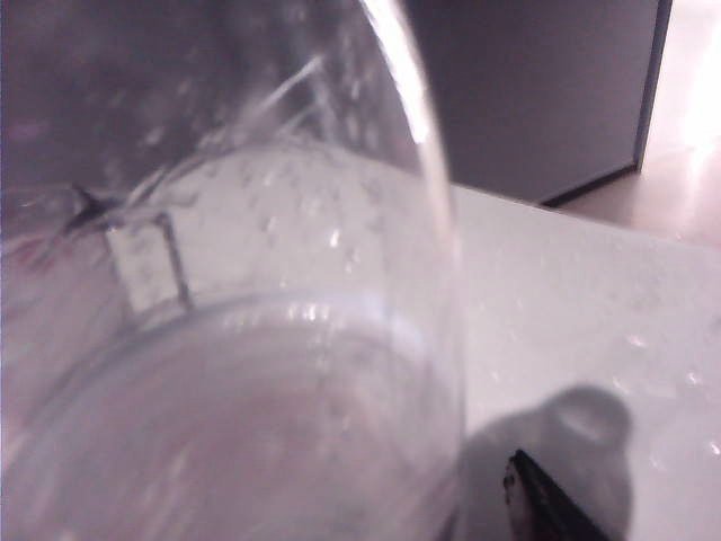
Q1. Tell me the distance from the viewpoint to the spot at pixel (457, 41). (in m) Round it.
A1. 1.38 m.

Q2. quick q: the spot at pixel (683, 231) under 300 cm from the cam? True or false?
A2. True.

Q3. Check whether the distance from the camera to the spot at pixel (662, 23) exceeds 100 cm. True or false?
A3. True.

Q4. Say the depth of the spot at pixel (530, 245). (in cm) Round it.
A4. 35 cm.

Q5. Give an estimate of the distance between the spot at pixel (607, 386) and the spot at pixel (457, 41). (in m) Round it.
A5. 1.33 m.

